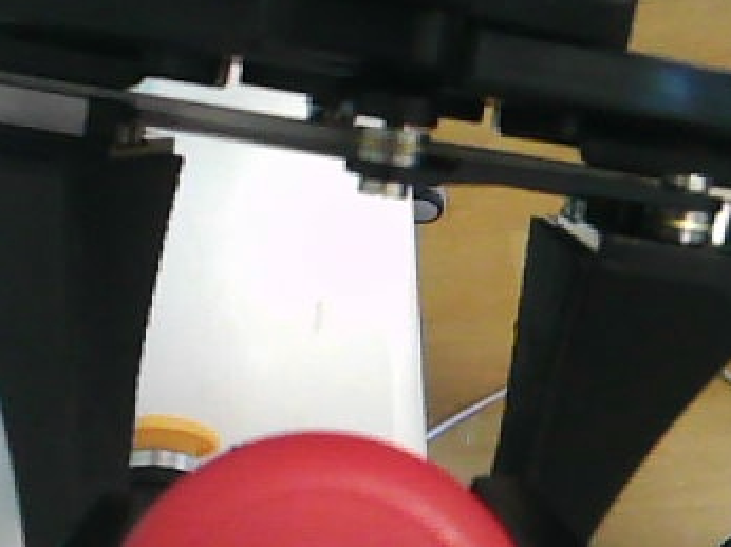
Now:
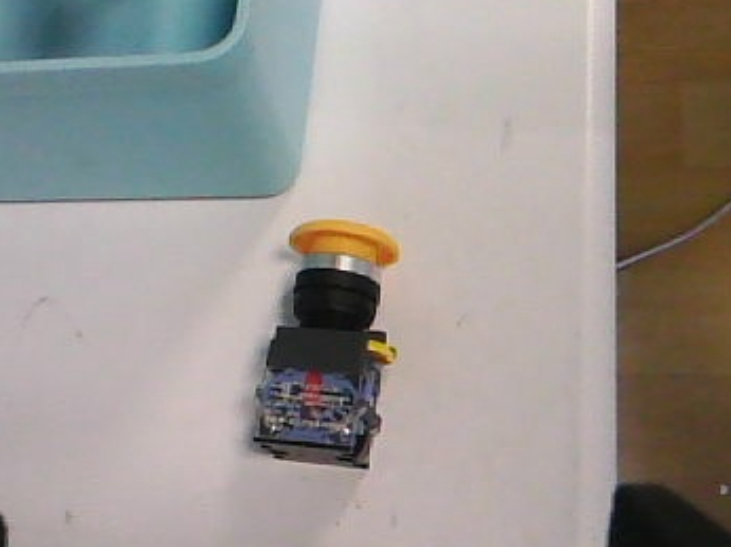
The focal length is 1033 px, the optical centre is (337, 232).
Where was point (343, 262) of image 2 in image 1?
[164, 458]
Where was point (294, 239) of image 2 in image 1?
hidden
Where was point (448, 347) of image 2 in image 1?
hidden
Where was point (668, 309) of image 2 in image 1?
hidden
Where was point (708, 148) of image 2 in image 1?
hidden
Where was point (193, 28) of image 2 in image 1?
hidden
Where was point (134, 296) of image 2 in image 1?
out of view
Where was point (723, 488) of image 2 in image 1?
out of view
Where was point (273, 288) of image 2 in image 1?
hidden
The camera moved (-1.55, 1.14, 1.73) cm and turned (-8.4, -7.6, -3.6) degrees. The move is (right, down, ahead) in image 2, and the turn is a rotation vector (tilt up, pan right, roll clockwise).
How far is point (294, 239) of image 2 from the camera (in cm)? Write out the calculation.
Match in image 1: hidden, so can't triangulate
Estimated depth ≈ 36.9 cm
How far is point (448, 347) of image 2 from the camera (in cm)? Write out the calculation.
Match in image 1: hidden, so can't triangulate
Estimated depth ≈ 36.5 cm
